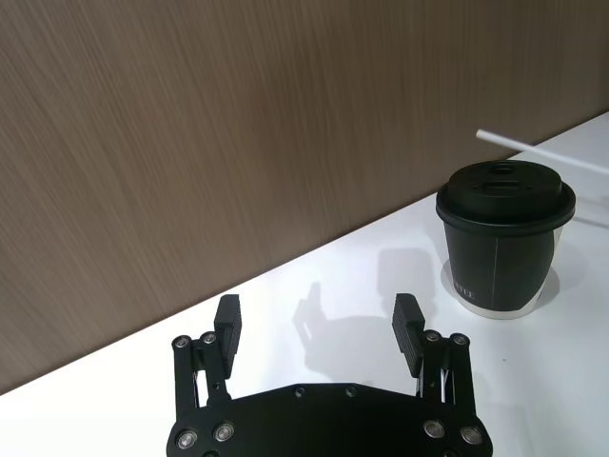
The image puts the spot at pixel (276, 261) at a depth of 42.2cm.
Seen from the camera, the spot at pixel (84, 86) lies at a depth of 27.9cm.
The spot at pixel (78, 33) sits 26.5cm from the camera.
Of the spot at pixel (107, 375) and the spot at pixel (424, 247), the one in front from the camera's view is the spot at pixel (107, 375).
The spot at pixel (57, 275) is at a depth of 32.5cm.
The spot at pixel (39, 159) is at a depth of 28.4cm.
